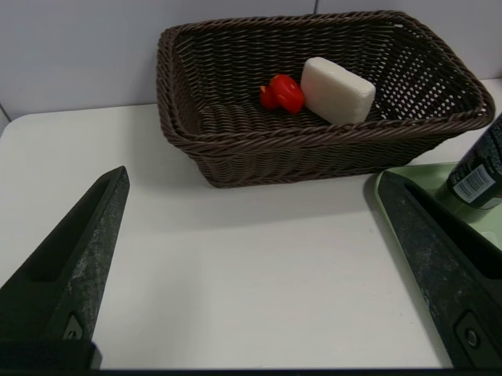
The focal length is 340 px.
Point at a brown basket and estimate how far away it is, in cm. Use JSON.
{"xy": [251, 145], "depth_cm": 26.7}
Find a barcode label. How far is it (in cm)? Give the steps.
Pixel: (476, 181)
Edges: (459, 196), (487, 173)
Apparent size = sqrt((487 - 459)**2 + (196 - 173)**2) = 36 px
True size ~ 3.1 cm
Distance = focal length * true size / apparent size = 340 * 3.1 / 36 = 29.3 cm
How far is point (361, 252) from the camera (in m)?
0.312
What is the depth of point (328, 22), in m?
0.387
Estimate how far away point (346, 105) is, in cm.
37.0
